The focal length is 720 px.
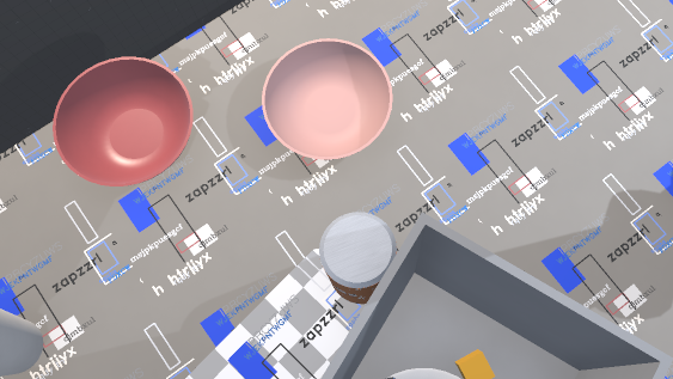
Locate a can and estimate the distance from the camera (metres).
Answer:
[356,254], 0.606 metres

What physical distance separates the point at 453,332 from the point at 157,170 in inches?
13.40

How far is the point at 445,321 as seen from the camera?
0.702m

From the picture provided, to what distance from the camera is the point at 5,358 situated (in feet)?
2.136

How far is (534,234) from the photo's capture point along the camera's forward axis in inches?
28.48

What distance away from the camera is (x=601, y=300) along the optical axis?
0.700m

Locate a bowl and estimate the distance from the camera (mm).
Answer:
(326,98), 775 mm

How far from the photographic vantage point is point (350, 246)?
0.608 metres

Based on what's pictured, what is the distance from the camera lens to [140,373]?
715 millimetres

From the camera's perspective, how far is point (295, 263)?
2.405 feet

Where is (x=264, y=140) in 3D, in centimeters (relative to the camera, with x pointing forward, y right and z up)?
(77.1, -7.5, 5.2)

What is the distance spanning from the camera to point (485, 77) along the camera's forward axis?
0.774 m

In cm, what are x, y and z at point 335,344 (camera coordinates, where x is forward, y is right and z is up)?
(70.6, 0.0, -15.3)
